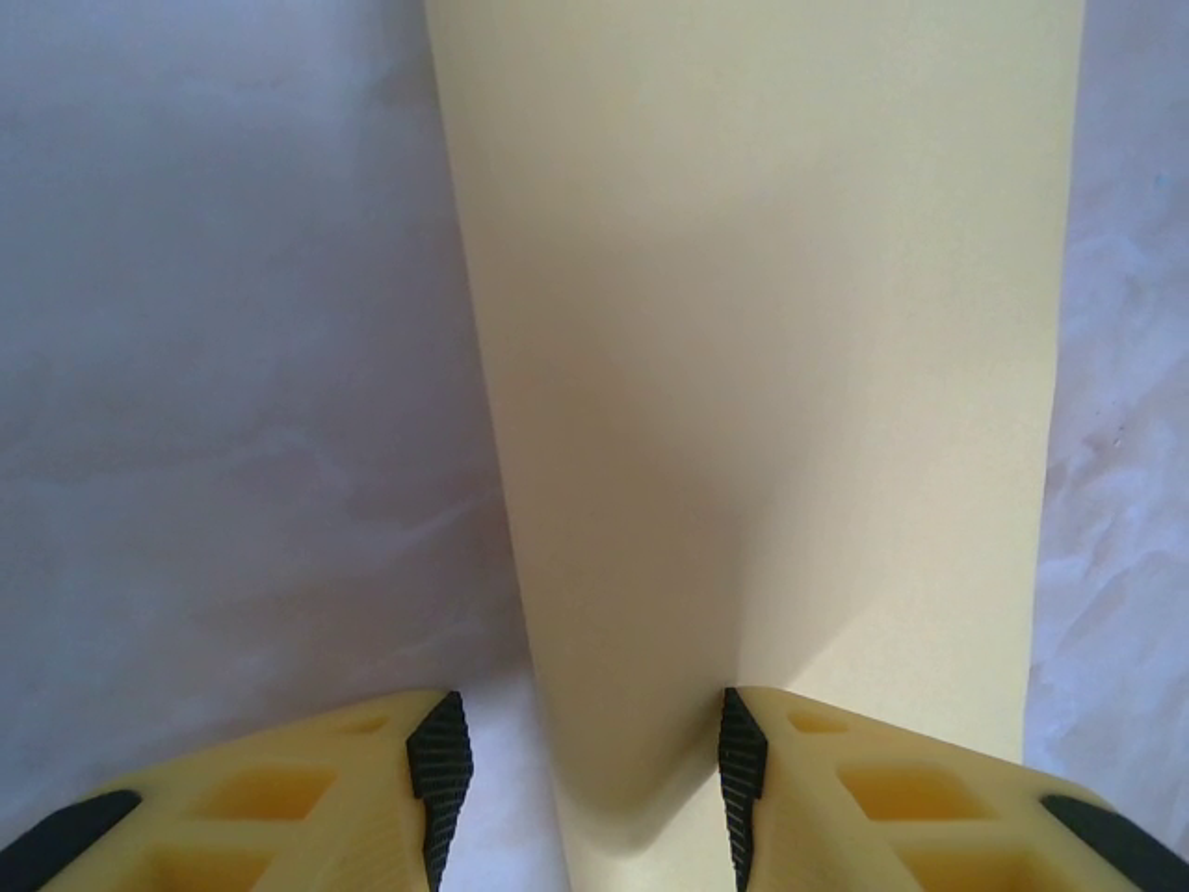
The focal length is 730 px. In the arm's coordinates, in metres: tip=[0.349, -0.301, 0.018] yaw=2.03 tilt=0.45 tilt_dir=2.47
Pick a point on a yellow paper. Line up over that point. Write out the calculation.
Yellow paper: pixel (766, 223)
Where the gripper would land: (574, 699)
Gap right in the picture ≈ 0.023 m
Gap up in the picture ≈ 0.061 m
Picture right, in the arm's axes = (cos(yaw), sin(yaw)) = (cos(2.03), sin(2.03)) = (-0.443, 0.896)
Picture up, in the arm's axes = (-sin(yaw), cos(yaw)) = (-0.896, -0.443)
Move = gap right * picture right + gap up * picture up = 0.023 * (-0.443, 0.896) + 0.061 * (-0.896, -0.443) = (-0.065, -0.006) m
Target = tip + move = (0.349, -0.301) + (-0.065, -0.006) = (0.284, -0.307) m
Length of the move = sqrt((-0.065)^2 + (-0.006)^2) = 0.065 m
Lined up to begin with (within 0.02 m)? 0.065 >= 0.02, so no
